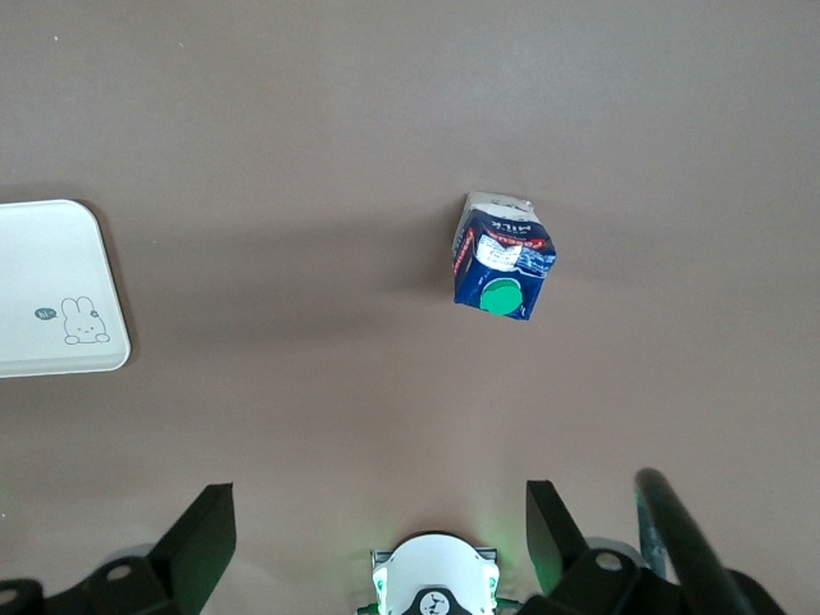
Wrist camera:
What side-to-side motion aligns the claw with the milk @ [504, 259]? right by 85 mm
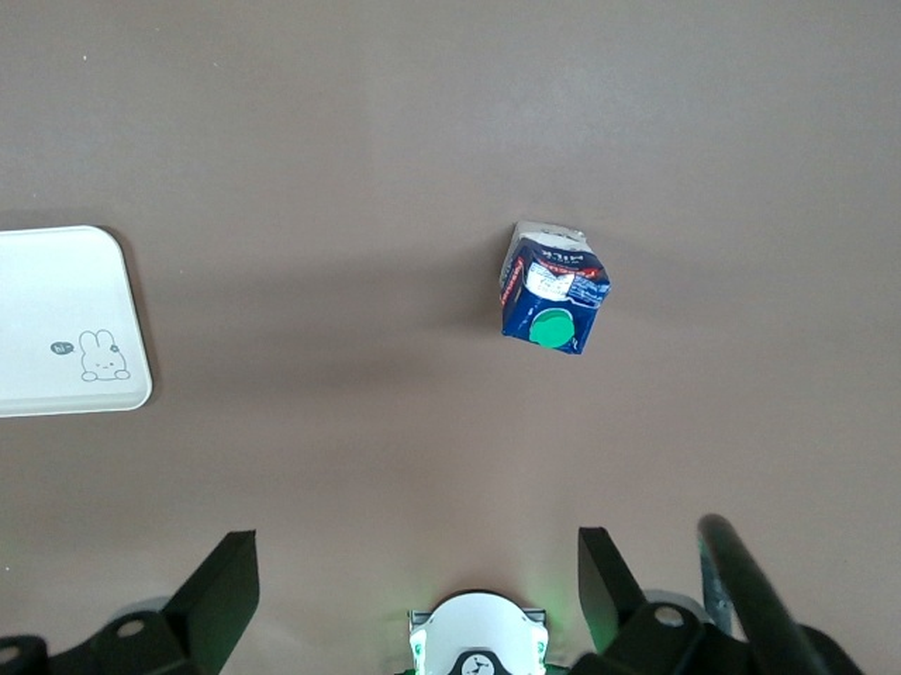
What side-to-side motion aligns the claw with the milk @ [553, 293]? right by 88 mm
